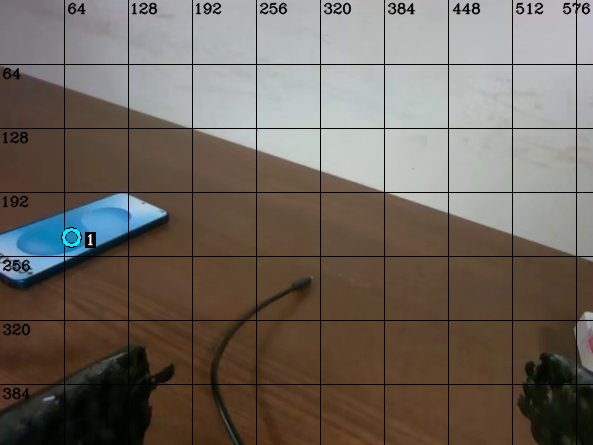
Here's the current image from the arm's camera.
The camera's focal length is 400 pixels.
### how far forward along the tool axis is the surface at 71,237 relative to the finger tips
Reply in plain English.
About 259 mm, forward only.

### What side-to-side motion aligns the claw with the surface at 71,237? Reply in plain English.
Should be 258 mm to the left.

